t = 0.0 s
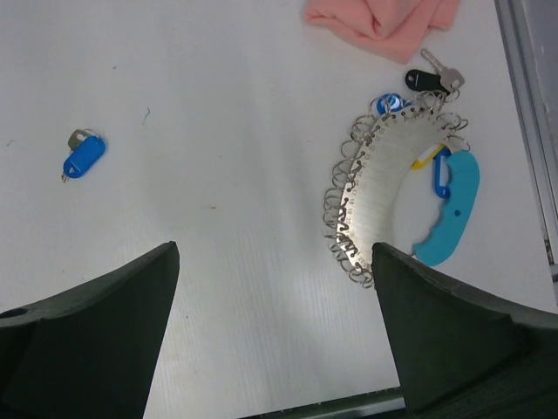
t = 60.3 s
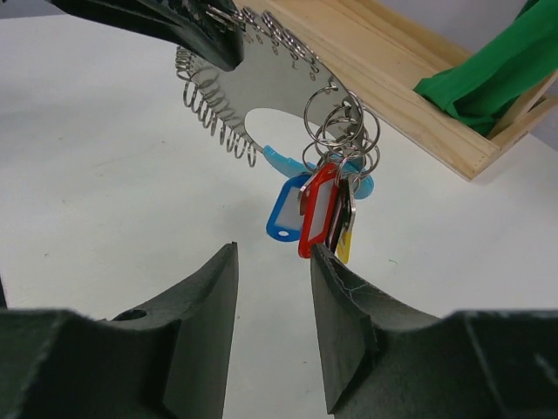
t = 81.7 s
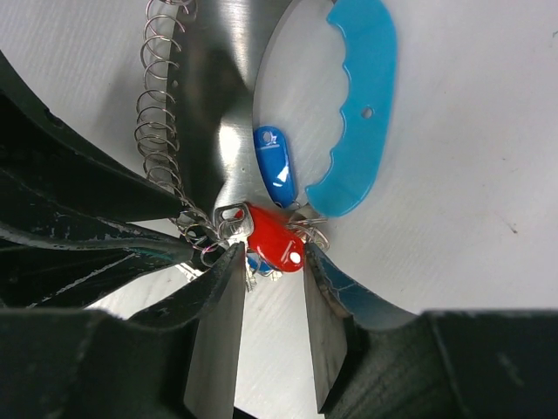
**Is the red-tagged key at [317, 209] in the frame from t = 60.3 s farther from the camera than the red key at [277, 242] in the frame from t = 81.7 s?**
no

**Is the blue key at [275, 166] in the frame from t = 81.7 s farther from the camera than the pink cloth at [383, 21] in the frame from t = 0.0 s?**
no

